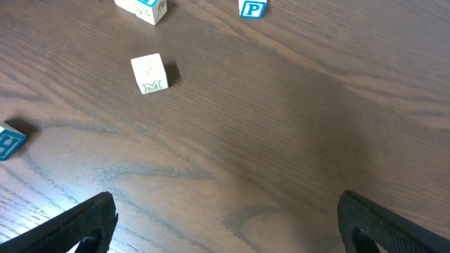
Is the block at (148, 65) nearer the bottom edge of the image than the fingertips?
no
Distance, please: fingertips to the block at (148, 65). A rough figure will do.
about 19 centimetres
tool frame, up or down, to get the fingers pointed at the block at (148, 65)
up
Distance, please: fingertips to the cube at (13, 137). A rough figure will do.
about 23 centimetres
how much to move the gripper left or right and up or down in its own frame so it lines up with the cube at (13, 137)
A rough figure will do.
left 20 centimetres / down 3 centimetres
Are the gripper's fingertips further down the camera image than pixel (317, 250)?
no
